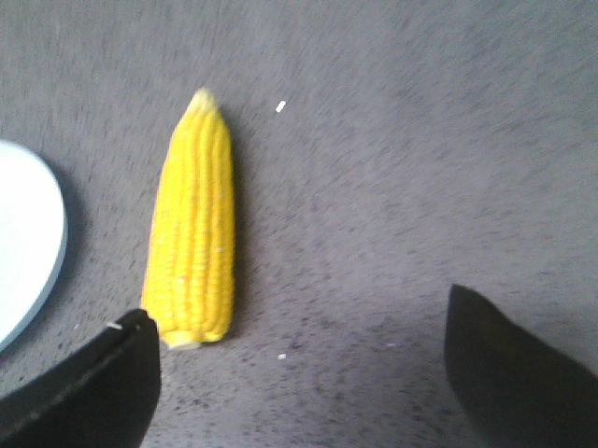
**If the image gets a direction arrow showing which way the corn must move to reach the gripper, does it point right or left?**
right

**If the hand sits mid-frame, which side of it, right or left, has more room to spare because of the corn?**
right

